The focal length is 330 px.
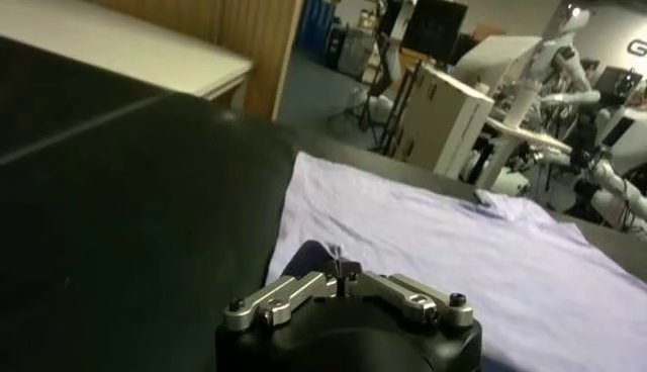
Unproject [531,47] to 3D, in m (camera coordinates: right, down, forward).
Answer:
(1.359, -0.917, 2.157)

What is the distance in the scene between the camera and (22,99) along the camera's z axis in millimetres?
442

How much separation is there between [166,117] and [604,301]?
677mm

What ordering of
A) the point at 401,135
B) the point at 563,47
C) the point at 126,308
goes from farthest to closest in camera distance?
the point at 563,47 → the point at 401,135 → the point at 126,308

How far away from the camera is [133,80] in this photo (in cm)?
61.7

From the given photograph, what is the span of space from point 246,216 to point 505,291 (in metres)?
0.31

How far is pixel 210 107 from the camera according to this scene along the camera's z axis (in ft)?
2.02

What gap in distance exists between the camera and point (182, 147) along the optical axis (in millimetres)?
460

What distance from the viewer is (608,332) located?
1.237ft

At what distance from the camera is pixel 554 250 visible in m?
0.52

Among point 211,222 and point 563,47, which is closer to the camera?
point 211,222

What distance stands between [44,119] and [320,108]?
3495 millimetres

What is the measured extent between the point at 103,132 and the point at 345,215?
0.33 m

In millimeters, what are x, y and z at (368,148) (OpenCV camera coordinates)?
(420, -369, 3151)

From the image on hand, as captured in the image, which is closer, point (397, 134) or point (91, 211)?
point (91, 211)

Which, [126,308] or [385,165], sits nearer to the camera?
[126,308]

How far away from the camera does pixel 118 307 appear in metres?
0.23

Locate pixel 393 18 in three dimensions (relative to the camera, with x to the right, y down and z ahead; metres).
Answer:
(0.633, -1.528, 3.002)

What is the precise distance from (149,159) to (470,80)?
104.27 inches

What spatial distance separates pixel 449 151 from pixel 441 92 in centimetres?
32.7

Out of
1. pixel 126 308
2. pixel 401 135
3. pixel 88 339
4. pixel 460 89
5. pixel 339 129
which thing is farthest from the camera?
pixel 339 129

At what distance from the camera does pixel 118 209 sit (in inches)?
12.51

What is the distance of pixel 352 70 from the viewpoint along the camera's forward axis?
6.08m
